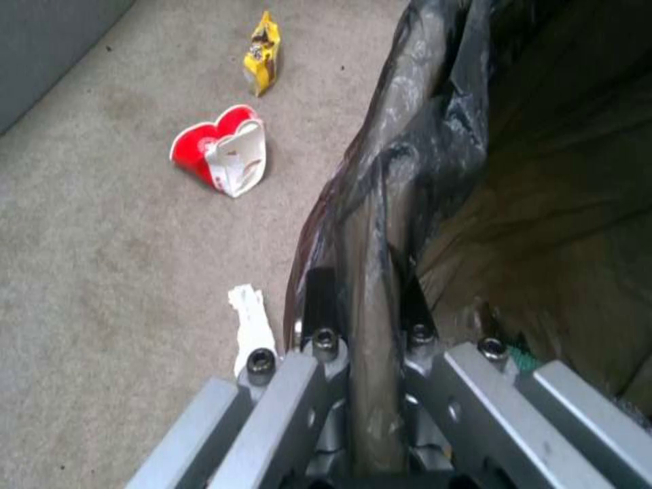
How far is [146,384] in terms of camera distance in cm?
35.8

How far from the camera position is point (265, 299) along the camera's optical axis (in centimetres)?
42.5

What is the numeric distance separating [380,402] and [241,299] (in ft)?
1.133

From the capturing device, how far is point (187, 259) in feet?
1.416

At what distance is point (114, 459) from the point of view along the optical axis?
0.322 m

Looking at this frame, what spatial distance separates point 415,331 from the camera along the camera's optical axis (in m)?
0.106

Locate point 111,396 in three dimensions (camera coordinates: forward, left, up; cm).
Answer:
(34.6, 22.5, -12.0)

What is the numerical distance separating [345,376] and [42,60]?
2.286ft

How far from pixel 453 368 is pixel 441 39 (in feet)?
0.297

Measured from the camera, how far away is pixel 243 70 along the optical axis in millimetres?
662

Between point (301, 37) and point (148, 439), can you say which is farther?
point (301, 37)

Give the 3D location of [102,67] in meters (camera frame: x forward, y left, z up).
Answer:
(0.605, 0.410, 0.247)

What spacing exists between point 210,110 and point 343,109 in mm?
245

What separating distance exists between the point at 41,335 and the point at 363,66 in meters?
0.651

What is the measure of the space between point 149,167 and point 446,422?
1.719 ft

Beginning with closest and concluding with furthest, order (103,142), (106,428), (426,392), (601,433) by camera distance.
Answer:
(601,433) → (426,392) → (106,428) → (103,142)

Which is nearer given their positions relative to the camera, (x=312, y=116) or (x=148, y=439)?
(x=148, y=439)

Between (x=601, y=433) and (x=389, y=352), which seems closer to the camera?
(x=601, y=433)

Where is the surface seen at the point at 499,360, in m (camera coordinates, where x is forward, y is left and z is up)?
(0.092, -0.049, -0.024)

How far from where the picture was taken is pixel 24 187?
451mm

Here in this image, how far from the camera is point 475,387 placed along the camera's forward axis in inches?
3.14

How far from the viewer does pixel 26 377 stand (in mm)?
342

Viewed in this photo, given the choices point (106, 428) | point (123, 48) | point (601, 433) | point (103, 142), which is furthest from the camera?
point (123, 48)
